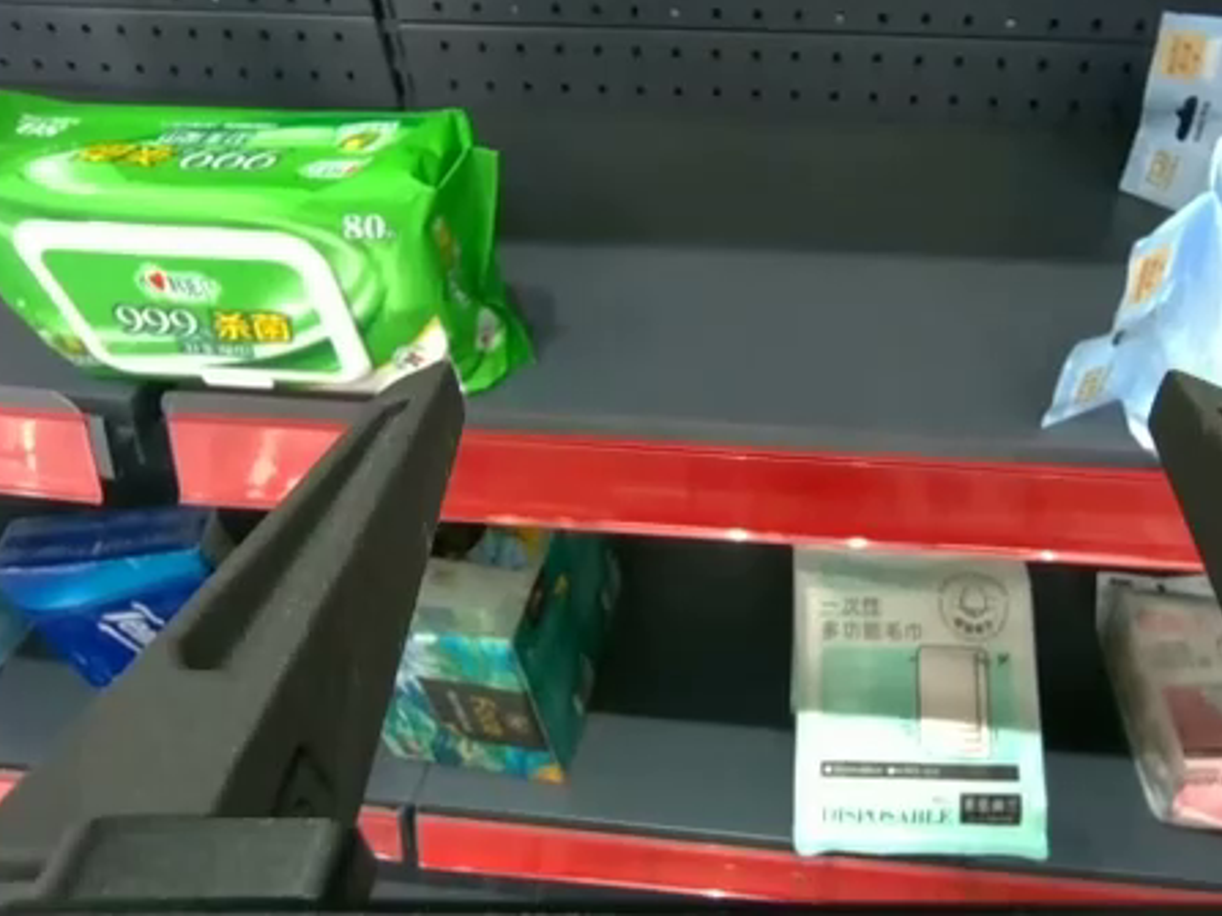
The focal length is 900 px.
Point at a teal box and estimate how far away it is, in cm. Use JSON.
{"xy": [493, 682], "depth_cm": 56.5}
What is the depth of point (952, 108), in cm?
55.6
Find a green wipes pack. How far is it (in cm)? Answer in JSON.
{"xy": [233, 247], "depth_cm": 31.6}
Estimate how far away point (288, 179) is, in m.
0.32
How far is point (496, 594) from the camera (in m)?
0.55
